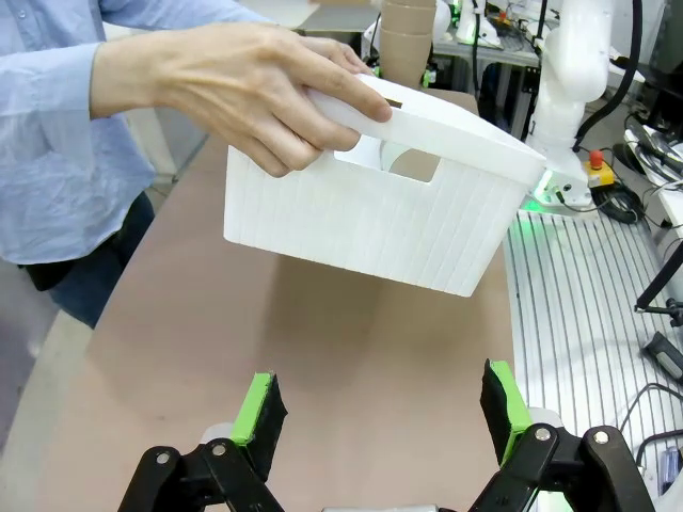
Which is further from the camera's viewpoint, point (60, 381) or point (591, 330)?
point (60, 381)

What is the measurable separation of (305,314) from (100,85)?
380 millimetres

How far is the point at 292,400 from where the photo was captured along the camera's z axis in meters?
0.440

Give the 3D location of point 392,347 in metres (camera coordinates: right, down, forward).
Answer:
(0.063, 0.107, 0.482)

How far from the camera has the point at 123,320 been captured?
511 mm

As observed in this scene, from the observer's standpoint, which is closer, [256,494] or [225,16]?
[256,494]

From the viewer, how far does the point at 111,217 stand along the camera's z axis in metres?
0.589

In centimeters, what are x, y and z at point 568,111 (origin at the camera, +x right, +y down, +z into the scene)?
(48.5, -32.5, 68.9)

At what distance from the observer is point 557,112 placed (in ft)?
2.314

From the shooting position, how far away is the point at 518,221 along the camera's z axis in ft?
2.699

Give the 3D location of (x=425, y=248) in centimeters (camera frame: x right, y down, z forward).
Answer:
(7.2, -1.3, 33.0)

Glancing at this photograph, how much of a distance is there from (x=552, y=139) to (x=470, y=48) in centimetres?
128.4

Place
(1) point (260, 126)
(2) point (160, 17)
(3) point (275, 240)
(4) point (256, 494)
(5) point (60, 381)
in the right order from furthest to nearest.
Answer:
(5) point (60, 381)
(2) point (160, 17)
(3) point (275, 240)
(1) point (260, 126)
(4) point (256, 494)

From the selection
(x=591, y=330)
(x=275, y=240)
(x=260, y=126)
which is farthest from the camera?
(x=591, y=330)

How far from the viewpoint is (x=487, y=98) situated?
2150mm

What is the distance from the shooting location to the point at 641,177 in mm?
871

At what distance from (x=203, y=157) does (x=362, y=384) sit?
57.7 cm

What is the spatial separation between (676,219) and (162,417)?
43.90 inches

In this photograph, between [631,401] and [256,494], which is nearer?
[256,494]

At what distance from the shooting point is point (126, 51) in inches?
7.84

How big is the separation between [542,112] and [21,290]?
8.142 ft

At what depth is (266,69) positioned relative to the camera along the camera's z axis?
196mm

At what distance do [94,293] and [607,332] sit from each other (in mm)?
1018
